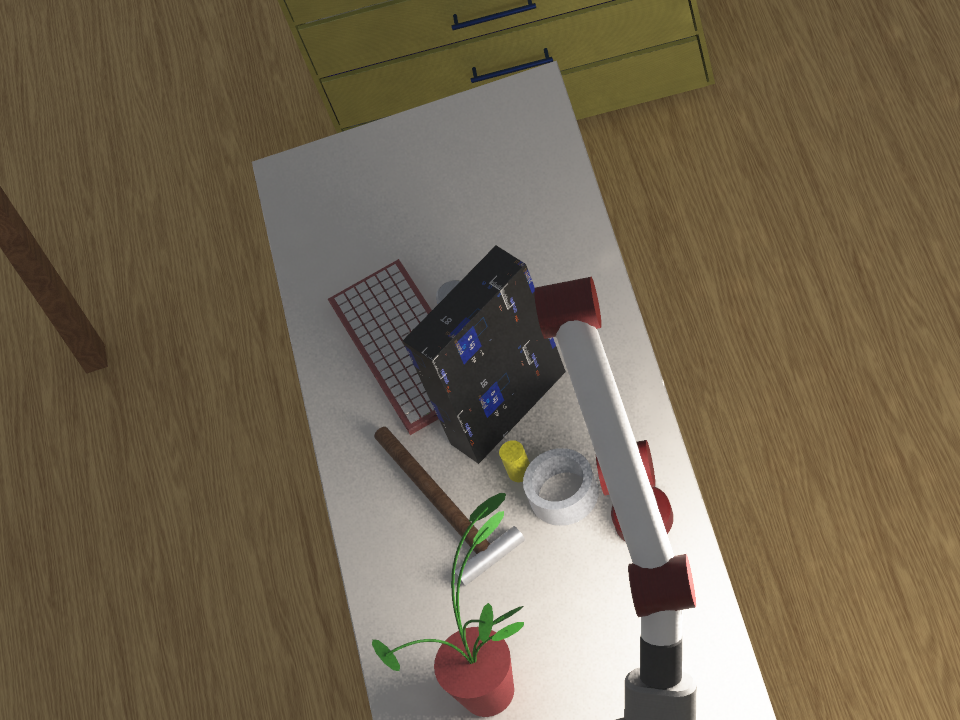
<question>Report the depth value at the spot at (565, 467). Answer in centimeters.</question>
<answer>340</answer>
<question>Quick sanity check: the hammer at pixel (450, 511) more than 100 cm out from the camera?</question>
<answer>yes</answer>
<question>What's the distance to the keyboard at pixel (381, 335) from the camera position (centimeters)?</question>
<answer>361</answer>
<question>Which has the lower depth value, the cylinder at pixel (514, 460) or the spot at (35, 534)?</question>
<answer>cylinder at pixel (514, 460)</answer>
<question>farther from camera: the spot at (645, 545) than the box at pixel (484, 354)?</question>
<answer>no</answer>
<question>I'd like to know which is nearer the camera: the spot at (504, 345) or the spot at (200, 221).</question>
<answer>spot at (504, 345)</answer>
<question>Is the spot at (534, 334) nearer than 600 cm to the camera or not?</question>
<answer>yes</answer>
